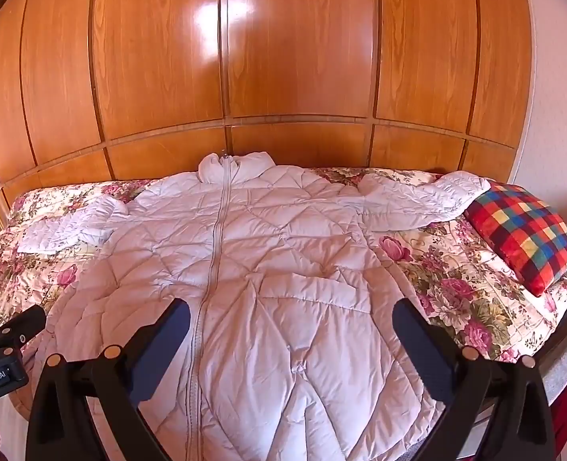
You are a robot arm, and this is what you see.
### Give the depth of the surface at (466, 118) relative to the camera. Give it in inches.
24.8 in

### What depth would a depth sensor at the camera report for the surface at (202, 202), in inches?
18.9 in

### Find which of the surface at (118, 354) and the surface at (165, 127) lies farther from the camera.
the surface at (165, 127)

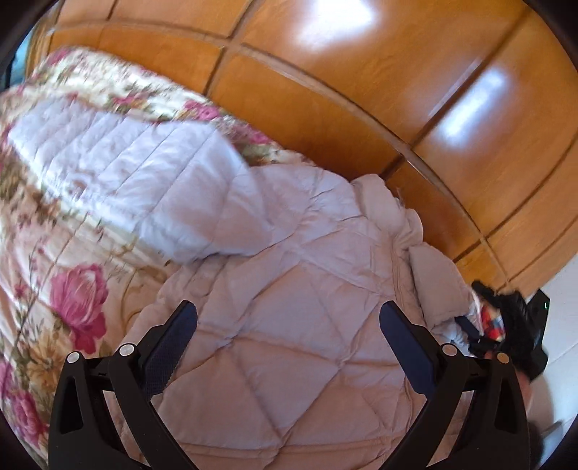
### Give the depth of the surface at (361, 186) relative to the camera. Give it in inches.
13.3 in

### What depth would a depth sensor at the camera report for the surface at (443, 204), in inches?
16.5 in

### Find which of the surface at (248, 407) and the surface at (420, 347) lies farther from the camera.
the surface at (248, 407)

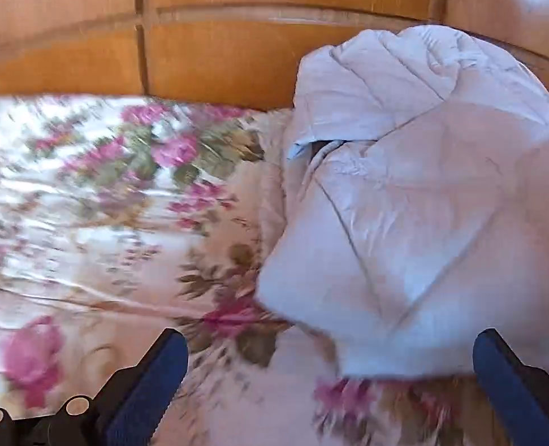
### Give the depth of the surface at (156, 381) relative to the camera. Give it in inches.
3.6 in

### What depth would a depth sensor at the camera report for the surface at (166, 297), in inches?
8.9 in

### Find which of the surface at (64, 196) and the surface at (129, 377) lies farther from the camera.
the surface at (64, 196)

